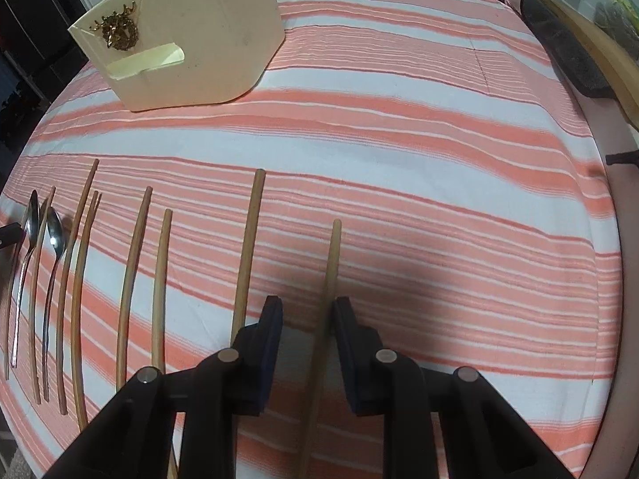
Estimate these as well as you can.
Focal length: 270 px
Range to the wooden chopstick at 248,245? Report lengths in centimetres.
Around 14.5 cm.
